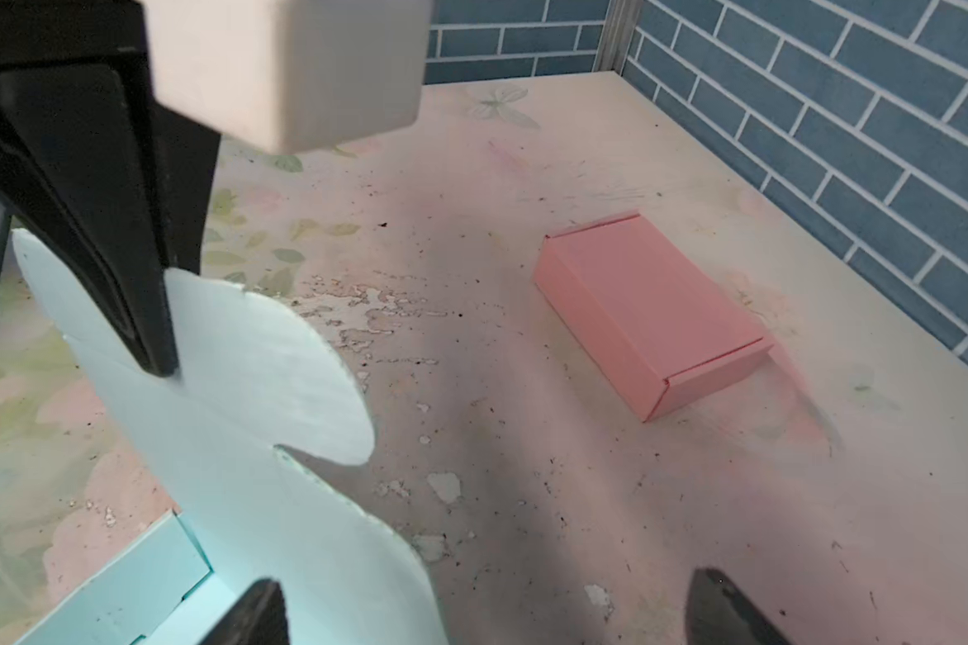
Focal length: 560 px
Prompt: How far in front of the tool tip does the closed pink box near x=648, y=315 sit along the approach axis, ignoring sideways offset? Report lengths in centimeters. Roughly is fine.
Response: 29 centimeters.

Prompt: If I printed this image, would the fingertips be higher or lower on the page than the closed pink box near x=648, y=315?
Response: The fingertips are lower in the image.

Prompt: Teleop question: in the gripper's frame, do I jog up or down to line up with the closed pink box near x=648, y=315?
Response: It's down.

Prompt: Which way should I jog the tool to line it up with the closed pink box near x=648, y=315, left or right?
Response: Easy: right.

